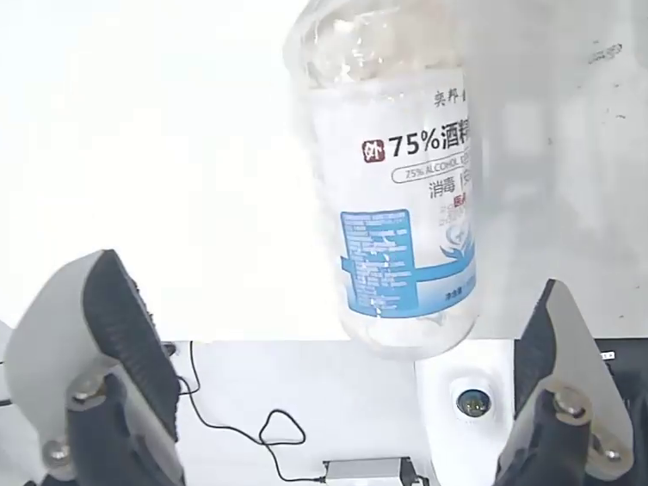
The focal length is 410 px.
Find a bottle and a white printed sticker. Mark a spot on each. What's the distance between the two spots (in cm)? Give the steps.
Bottle: at (371, 52), depth ≈ 13.0 cm
White printed sticker: at (393, 141), depth ≈ 13.7 cm
Difference across the image ≈ 2.8 cm
Depth difference = 13.7 - 13.0 = 0.7 cm
Straight-line distance = sqrt(difference across the image^2 + depth difference^2) = sqrt(2.8^2 + 0.7^2) = 2.9 cm
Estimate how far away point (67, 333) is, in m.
0.09
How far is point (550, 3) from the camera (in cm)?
15.9
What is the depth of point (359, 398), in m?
1.14
